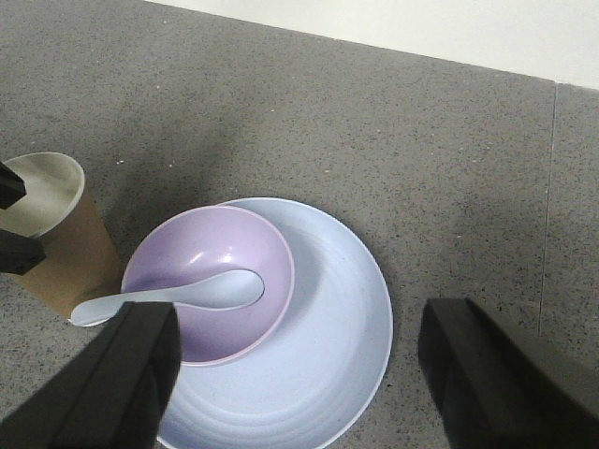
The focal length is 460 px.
How far does point (345, 62) lie from the point of view of this shot? Give it in inches. Answer: 23.0
What's the depth of point (249, 27) in this frame? Give it in inches. Answer: 24.7
Give me the depth of point (523, 136). Give it in inches. Answer: 20.1
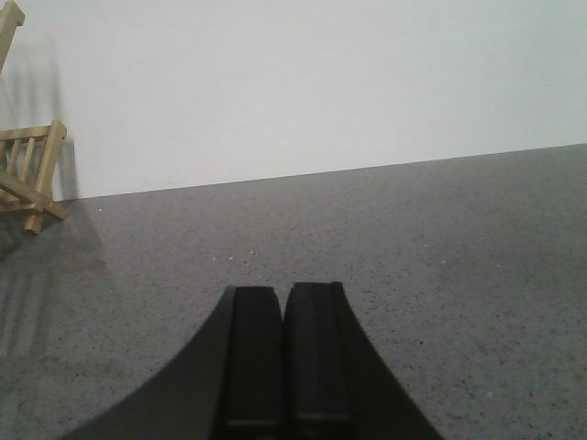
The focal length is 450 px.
How far does point (298, 176) lie from the point of view of this shot? Give it in inches. Answer: 26.7
What's the depth of point (121, 241) in this frame? Give it in inches. Answer: 20.3
Give me the depth of point (326, 294). Give it in inches. Answer: 4.1
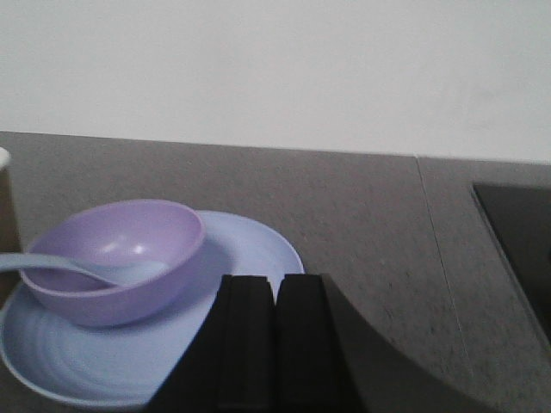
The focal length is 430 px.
How far does point (297, 58) lie from the point of view of this shot? Give it in inches. Answer: 24.4
What's the depth of point (453, 385) in this frame? Give it in inches. Answer: 11.0
Give me the depth of point (434, 57). Give it in inches. Answer: 23.1
